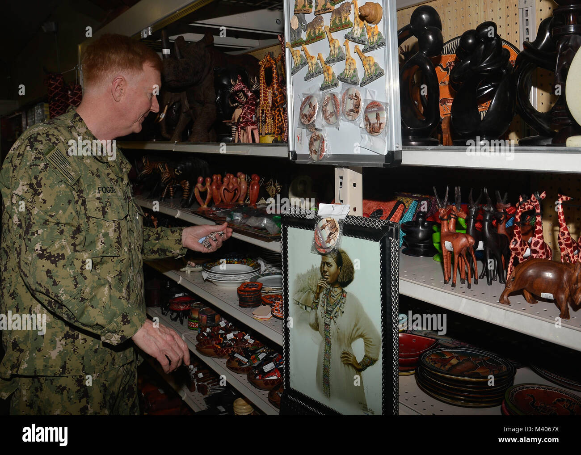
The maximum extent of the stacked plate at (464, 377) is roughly 0.23 meters.
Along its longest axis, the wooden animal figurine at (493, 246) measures 0.20 meters.
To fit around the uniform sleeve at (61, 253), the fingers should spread 0.18 meters.
